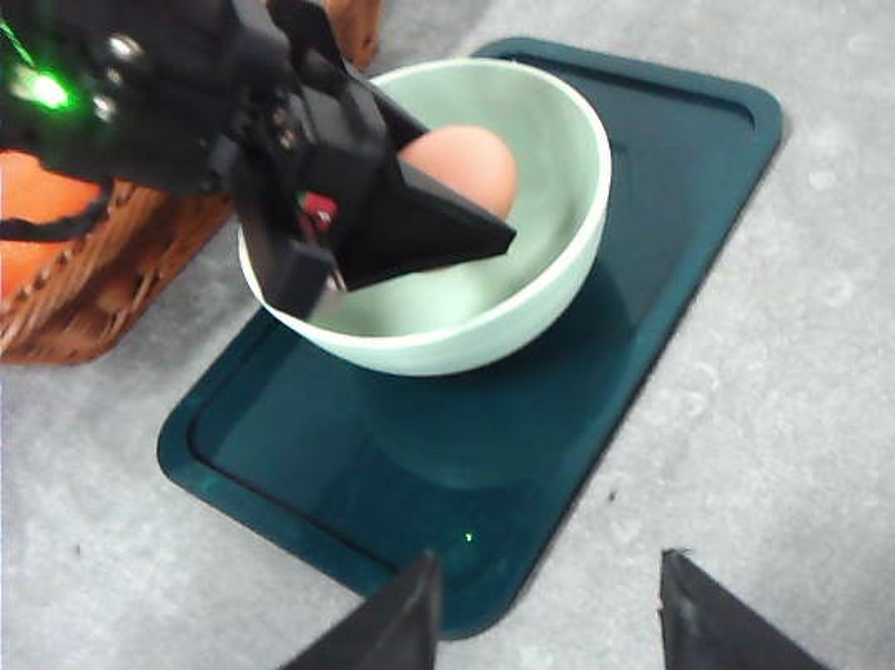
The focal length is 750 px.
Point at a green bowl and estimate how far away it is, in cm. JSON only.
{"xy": [563, 216], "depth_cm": 29.1}
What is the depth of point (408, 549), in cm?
26.1
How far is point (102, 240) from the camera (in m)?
0.283
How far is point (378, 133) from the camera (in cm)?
20.2
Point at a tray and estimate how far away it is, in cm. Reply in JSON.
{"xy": [360, 469], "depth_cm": 28.0}
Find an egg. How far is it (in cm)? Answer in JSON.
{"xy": [463, 157], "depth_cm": 25.5}
